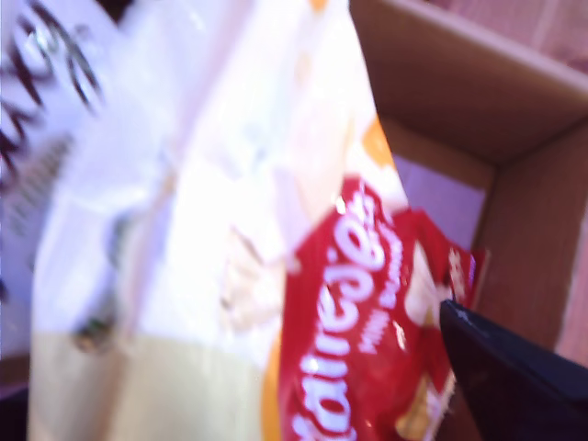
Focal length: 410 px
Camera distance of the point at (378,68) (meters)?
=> 0.164
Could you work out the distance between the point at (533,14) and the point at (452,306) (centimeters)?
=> 18.4
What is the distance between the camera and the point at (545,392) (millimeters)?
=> 82
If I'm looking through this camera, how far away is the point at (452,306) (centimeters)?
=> 12.5
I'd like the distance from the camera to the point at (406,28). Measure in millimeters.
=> 141
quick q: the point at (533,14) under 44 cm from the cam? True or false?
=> True
